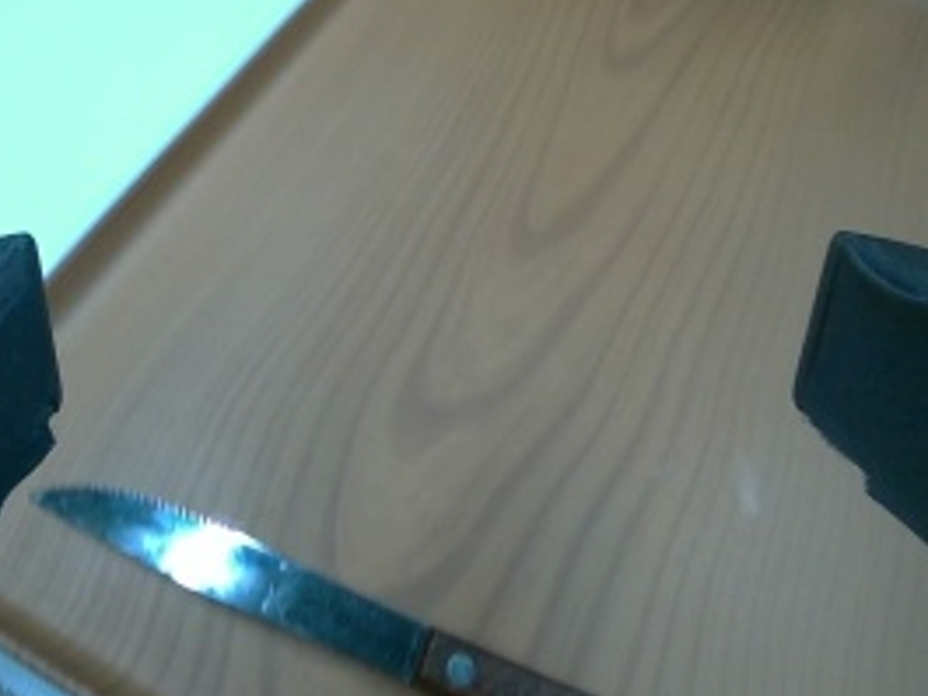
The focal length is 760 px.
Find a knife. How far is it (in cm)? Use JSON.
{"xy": [278, 585], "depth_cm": 18.6}
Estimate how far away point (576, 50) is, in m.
0.308
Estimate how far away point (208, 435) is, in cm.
21.1
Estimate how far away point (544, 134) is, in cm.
28.0
